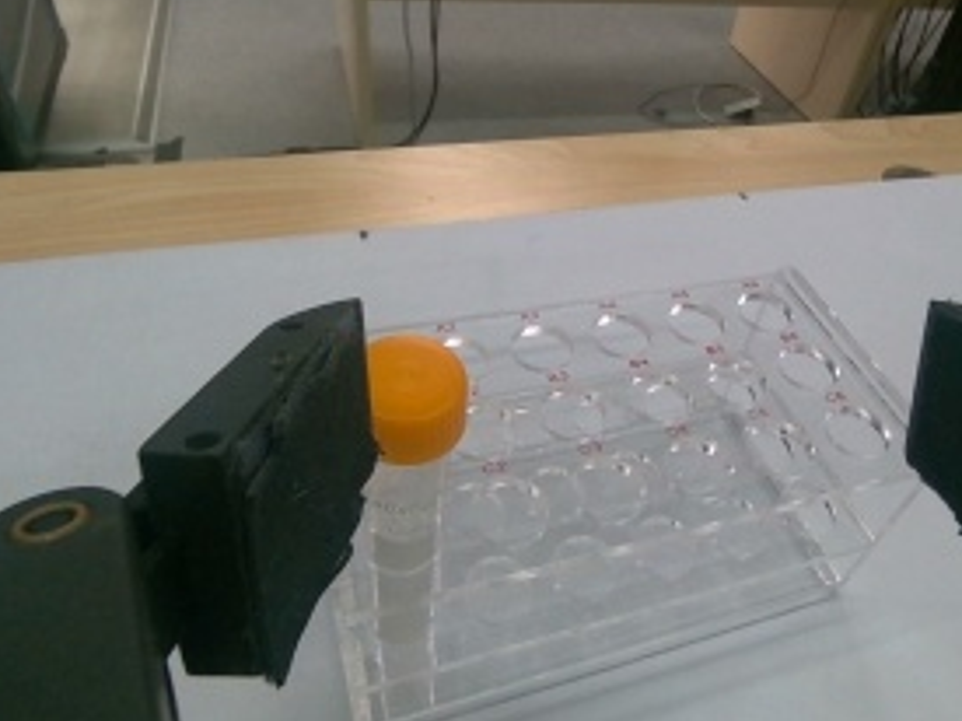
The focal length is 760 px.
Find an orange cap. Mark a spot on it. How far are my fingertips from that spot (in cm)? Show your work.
Where the fingertips would meet: pixel (629, 349), depth ≈ 11.2 cm
Orange cap: pixel (418, 372), depth ≈ 12.8 cm
Ahead = object depth − fingertip depth = 12.8 − 11.2 = 1.6 cm
Right of the fingertips ≈ -3.4 cm
Down from the fingertips ≈ 0.4 cm
Straight-line distance = √(ahead² + right² + down²) = √(1.6² + (-3.4)² + 0.4²) = 3.8 cm
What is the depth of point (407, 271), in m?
0.331
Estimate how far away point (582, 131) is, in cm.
181.6
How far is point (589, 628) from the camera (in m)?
0.221
